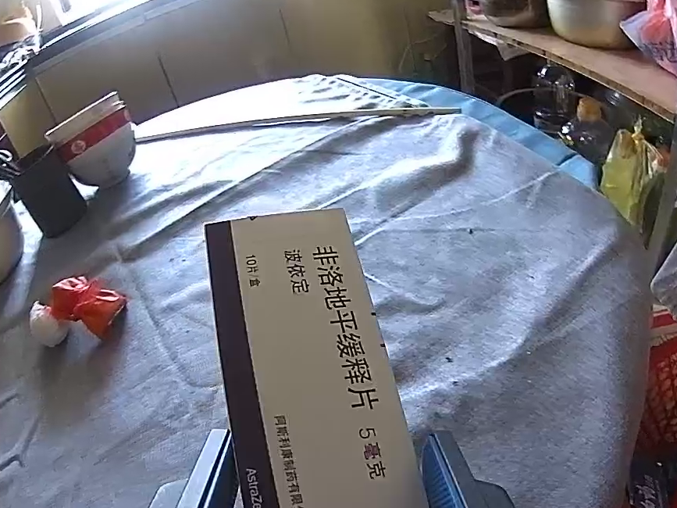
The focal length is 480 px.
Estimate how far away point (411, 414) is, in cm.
26.9
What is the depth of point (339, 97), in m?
0.611
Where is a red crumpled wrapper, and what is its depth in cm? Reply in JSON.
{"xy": [90, 302], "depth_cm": 36.8}
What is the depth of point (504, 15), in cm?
79.1
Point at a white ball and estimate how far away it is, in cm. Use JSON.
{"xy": [48, 325], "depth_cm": 36.8}
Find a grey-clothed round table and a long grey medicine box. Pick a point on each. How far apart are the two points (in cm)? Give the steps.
Grey-clothed round table: pixel (483, 220), depth ~ 37.4 cm
Long grey medicine box: pixel (318, 376), depth ~ 12.1 cm
Gap in the image plane ~ 16.3 cm
Depth gap = 37.4 - 12.1 = 25.3 cm
Total distance = sqrt(gap in the image plane**2 + depth gap**2) = sqrt(16.3**2 + 25.3**2) = 30.1 cm
